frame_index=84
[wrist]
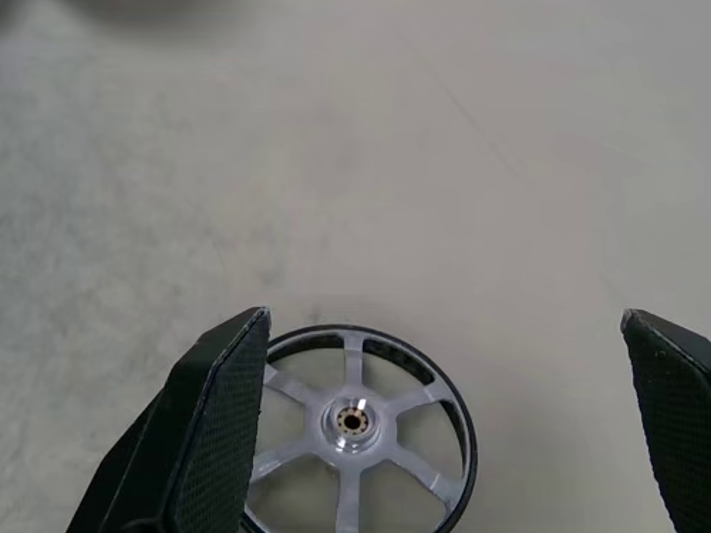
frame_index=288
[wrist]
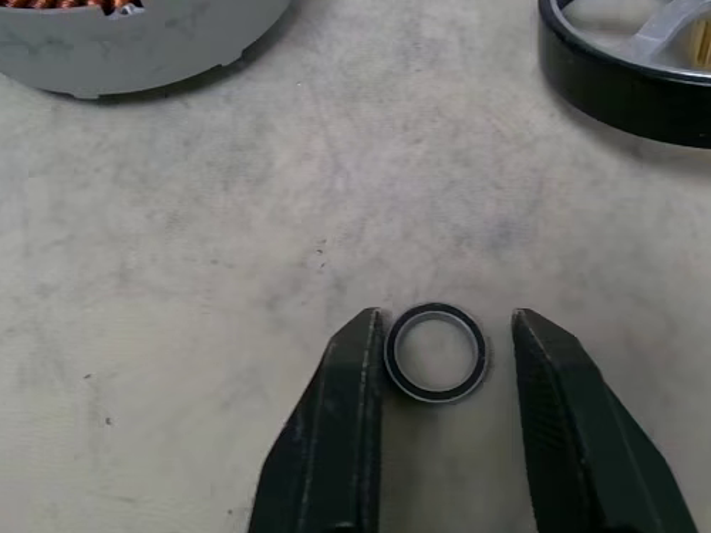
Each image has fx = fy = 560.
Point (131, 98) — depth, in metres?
Roughly 0.141 m.
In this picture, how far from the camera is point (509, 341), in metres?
0.104 m from the camera.
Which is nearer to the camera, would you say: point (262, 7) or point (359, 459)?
Point (359, 459) is nearer.
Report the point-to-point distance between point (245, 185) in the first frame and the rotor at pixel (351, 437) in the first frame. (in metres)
I get 0.109 m.
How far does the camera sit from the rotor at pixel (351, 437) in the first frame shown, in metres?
Close to 0.148 m.
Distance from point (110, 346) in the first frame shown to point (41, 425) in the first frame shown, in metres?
It's about 0.027 m.
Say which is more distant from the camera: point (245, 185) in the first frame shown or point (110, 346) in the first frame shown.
Point (245, 185) in the first frame shown is further.
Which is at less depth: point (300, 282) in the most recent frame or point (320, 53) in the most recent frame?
The closer one is point (300, 282) in the most recent frame.
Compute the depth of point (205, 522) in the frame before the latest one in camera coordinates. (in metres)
Around 0.073 m.
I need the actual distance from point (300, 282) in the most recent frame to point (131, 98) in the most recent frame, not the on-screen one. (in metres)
Looks like 0.069 m.
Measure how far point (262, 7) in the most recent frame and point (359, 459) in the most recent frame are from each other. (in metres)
Roughly 0.110 m in a straight line.
